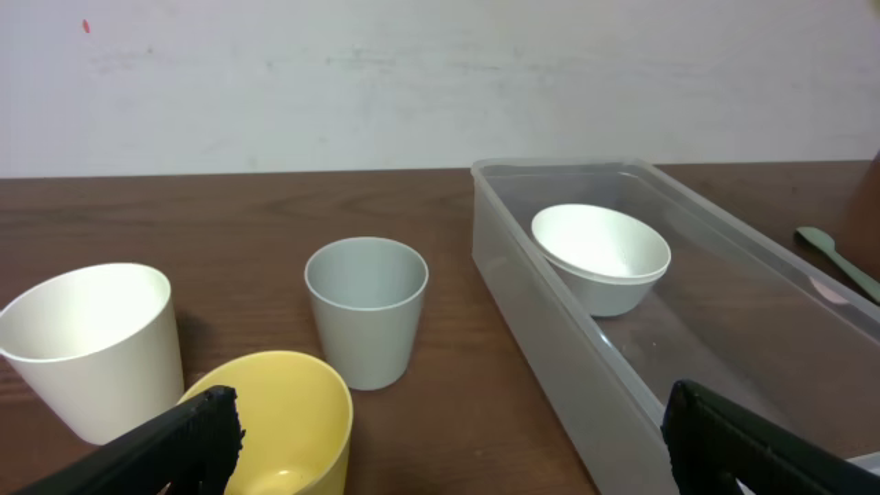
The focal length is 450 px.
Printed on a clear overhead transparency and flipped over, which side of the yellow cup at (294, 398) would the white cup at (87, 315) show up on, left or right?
right
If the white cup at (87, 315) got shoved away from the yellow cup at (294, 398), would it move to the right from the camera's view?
no
